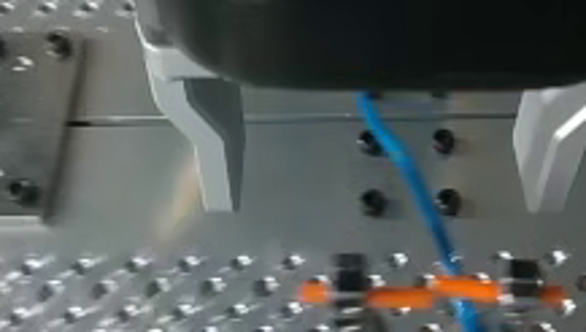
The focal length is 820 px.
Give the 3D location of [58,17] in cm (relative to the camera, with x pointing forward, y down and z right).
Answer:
(39.4, -7.1, -11.2)

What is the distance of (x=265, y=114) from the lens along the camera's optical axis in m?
0.355

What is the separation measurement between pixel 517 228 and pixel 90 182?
172 millimetres

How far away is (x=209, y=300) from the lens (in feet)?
1.006

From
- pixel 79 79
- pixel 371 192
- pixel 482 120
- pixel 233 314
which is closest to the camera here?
pixel 233 314

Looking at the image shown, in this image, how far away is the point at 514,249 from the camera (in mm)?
312

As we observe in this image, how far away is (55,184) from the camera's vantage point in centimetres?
33.9

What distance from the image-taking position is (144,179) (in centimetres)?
33.9

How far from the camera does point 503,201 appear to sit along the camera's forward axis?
32.4cm

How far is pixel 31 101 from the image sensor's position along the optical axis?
0.360 m

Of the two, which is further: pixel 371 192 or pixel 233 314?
pixel 371 192

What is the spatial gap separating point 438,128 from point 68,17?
18.3cm

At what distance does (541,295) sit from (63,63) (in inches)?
11.49

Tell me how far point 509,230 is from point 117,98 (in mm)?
177

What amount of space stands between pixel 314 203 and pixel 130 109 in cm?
9.4

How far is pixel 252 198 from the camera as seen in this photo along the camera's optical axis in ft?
1.087

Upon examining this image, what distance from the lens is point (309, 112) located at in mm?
354

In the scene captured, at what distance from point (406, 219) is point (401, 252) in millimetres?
15

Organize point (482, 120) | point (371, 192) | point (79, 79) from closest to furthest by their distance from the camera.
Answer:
point (371, 192) → point (482, 120) → point (79, 79)

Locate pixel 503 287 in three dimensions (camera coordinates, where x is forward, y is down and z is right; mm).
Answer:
(125, 19, 32)

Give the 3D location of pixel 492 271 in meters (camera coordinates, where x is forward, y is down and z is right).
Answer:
(0.307, 0.040, 0.075)

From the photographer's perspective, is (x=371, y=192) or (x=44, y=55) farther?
(x=44, y=55)

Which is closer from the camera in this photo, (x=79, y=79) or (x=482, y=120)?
(x=482, y=120)
